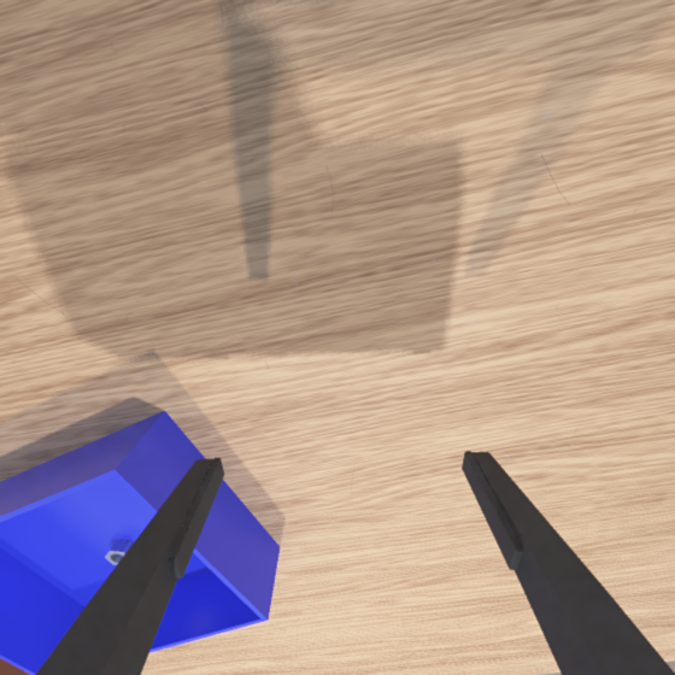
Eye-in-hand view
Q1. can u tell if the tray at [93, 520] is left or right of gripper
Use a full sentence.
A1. In this image, the tray at [93, 520] sits on the gripper's left.

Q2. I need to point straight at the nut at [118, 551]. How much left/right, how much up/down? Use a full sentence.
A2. You point straight at the nut at [118, 551] after moving 0.159 m left and 0.139 m down.

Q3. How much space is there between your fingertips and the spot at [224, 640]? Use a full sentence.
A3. Right now, the spot at [224, 640] is 0.316 m from the gripper tips.

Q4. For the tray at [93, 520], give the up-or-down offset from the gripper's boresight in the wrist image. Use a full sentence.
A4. In the wrist camera image, the vertical offset of the tray at [93, 520] from the gripper's pointing line is 0.117 m down.

